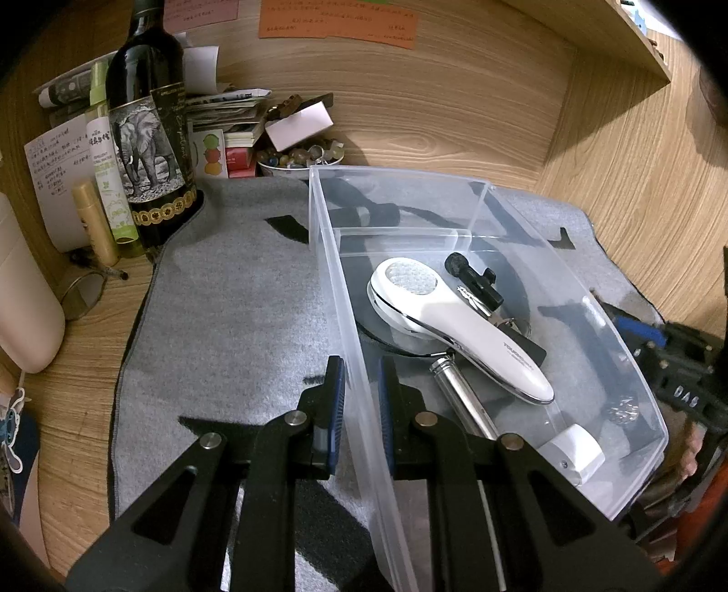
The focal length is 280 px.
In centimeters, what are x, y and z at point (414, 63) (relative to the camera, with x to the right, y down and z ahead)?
(7.2, -32.3, 28.9)

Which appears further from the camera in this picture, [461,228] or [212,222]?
[461,228]

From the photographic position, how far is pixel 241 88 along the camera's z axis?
26.8 centimetres

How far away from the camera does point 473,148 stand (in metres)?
0.402

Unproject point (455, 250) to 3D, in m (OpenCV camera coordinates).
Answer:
(0.092, -0.044, 0.266)

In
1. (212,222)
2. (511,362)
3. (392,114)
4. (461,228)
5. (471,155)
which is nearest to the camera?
(511,362)

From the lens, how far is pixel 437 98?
1.091 feet

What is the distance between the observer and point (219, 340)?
167mm

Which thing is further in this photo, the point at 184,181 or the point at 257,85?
the point at 257,85

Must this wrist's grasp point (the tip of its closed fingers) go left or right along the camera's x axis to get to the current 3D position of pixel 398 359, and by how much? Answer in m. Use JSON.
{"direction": "right", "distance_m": 0.023}

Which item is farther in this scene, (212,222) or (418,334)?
(212,222)

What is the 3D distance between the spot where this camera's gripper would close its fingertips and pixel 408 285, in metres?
0.063

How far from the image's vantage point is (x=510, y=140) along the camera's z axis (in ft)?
1.302

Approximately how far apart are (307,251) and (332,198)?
53mm

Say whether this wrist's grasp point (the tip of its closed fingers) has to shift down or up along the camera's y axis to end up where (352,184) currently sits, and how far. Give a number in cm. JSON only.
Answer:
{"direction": "up", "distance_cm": 11.9}

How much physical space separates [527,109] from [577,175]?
148 millimetres

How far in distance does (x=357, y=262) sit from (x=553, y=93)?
50.2 cm

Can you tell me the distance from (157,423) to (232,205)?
219 mm

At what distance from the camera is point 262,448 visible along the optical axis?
63 mm

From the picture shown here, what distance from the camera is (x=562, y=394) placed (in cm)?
16.5

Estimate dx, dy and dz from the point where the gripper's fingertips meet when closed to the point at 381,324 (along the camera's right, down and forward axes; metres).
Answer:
(0.013, -0.014, 0.063)

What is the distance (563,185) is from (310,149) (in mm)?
456

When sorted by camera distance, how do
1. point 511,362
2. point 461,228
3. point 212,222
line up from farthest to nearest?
point 461,228 > point 212,222 > point 511,362

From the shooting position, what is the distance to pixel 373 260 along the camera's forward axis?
0.241 metres

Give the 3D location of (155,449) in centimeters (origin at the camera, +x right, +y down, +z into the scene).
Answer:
(-11.9, 8.9, 10.8)

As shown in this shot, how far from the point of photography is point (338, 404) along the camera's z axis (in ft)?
0.286

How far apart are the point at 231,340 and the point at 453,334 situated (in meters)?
0.142
